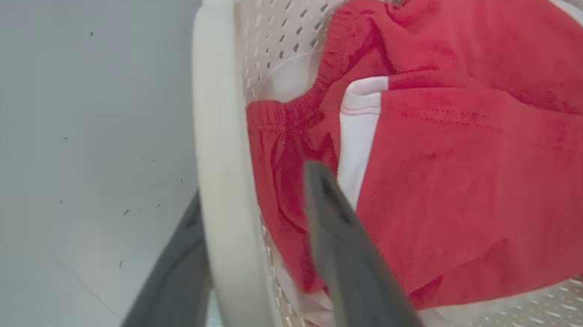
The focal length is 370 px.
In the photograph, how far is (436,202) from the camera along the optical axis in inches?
6.83

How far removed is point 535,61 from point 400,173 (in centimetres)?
9.8

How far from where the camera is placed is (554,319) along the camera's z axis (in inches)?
8.13

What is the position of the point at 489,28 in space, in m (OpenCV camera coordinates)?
(0.104, -0.071, 0.189)

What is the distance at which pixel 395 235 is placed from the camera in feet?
0.580

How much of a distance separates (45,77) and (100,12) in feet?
0.182

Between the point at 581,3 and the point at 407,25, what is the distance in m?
0.115

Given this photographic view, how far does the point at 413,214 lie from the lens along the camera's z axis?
17.6 cm

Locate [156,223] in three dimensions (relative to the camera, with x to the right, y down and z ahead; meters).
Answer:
(-0.084, 0.037, 0.229)

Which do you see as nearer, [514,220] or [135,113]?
[514,220]

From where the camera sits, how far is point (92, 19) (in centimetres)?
22.7

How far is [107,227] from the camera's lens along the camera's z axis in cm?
22.5

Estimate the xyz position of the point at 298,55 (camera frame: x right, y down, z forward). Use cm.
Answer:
(0.4, -6.2, 20.5)

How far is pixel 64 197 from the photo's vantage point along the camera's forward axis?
22.1 centimetres

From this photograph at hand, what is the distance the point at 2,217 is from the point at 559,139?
0.303m

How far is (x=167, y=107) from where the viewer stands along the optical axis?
9.13 inches

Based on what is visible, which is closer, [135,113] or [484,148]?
[484,148]

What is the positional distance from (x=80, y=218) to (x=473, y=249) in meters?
0.217

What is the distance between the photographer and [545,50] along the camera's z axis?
191 millimetres

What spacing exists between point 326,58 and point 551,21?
122mm

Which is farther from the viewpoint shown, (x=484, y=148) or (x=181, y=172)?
(x=181, y=172)
